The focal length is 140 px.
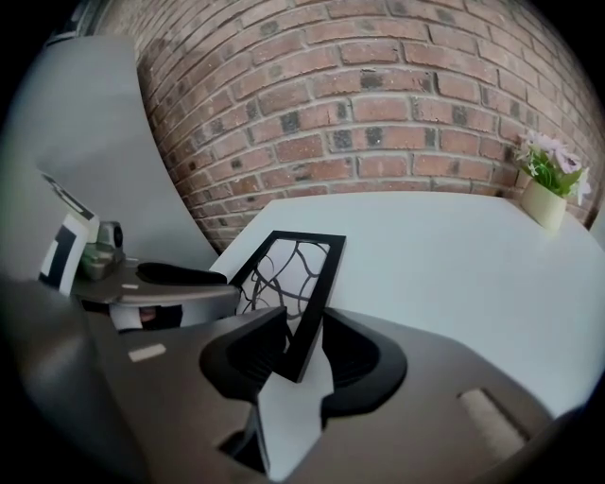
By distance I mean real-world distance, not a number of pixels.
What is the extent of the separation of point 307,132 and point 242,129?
0.521 ft

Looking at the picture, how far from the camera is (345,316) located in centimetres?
9.0

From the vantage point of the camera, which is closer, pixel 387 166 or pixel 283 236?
pixel 283 236

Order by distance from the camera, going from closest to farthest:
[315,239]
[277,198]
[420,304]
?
[420,304], [315,239], [277,198]

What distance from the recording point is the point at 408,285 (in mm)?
117

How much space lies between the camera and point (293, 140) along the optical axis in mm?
272

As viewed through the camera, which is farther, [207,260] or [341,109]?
[207,260]

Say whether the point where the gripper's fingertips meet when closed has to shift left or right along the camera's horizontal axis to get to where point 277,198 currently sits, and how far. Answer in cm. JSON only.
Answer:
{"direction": "left", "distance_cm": 7.1}

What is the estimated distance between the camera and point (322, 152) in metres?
0.276

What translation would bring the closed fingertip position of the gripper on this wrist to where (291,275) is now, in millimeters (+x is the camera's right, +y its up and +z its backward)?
(-8, 15, -40)

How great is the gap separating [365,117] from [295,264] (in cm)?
29.2

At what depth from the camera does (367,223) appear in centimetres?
20.4

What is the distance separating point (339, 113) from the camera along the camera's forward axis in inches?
8.58

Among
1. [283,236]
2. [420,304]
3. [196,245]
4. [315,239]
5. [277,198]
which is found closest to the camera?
[420,304]

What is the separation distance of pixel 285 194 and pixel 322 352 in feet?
1.140

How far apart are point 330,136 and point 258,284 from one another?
29.6 centimetres

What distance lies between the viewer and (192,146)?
0.318 meters

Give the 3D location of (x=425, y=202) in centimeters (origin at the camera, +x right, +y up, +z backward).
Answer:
(22.2, 6.8, -21.5)

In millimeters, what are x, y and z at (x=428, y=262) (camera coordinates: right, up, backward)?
(136, -26, -129)

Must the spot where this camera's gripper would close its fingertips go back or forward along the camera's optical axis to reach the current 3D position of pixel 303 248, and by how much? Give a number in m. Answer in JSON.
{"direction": "forward", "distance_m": 0.068}

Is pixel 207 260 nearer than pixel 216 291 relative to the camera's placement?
No

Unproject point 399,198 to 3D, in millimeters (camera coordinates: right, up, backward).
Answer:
(180, 78, -242)

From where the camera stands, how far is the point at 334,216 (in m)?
0.236

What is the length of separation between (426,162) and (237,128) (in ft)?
1.415

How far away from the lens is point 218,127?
273mm

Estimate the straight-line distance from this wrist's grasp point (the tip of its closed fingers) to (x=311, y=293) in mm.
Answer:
23

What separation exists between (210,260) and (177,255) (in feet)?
0.459
